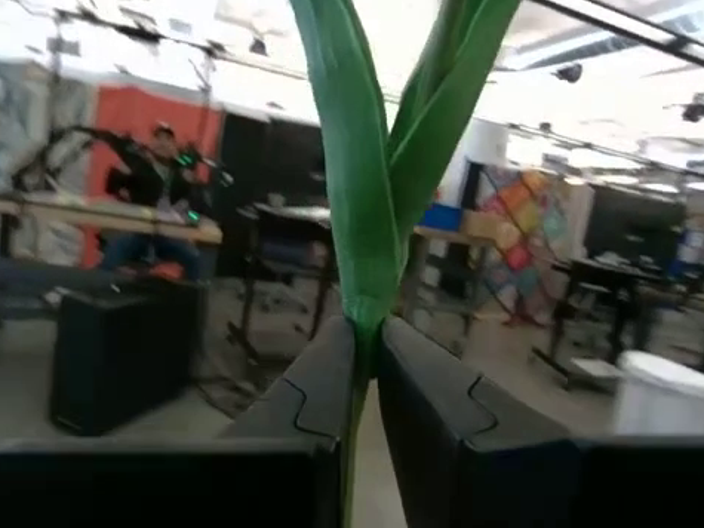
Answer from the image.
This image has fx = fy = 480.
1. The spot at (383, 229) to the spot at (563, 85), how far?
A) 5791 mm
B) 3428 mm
A) 5791 mm
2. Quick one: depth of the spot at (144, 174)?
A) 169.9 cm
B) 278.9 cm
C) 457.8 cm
B) 278.9 cm
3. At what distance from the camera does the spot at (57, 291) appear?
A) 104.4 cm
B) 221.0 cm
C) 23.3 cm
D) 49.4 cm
B) 221.0 cm
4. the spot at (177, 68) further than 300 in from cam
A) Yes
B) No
B) No
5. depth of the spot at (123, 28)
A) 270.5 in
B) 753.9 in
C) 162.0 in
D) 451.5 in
C) 162.0 in
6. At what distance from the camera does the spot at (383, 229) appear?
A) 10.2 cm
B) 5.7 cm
A) 10.2 cm
